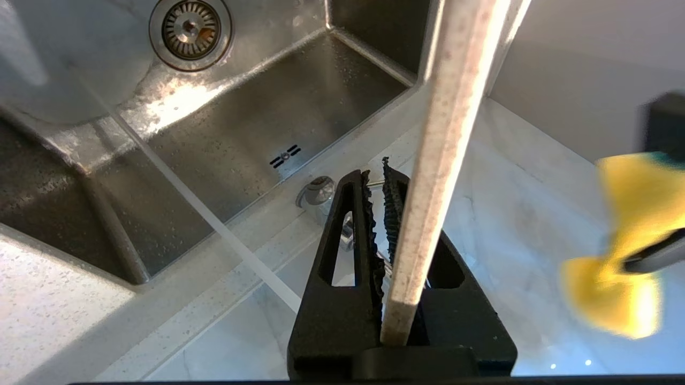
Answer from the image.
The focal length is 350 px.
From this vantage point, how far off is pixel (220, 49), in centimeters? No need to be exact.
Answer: About 51cm.
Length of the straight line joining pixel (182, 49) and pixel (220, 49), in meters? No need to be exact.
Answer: About 0.06m.
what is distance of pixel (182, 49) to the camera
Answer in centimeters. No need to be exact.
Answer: About 46cm.
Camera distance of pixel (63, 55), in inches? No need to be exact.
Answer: About 14in.
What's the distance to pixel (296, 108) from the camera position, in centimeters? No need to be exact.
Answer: About 54cm.
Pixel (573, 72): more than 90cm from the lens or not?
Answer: No.
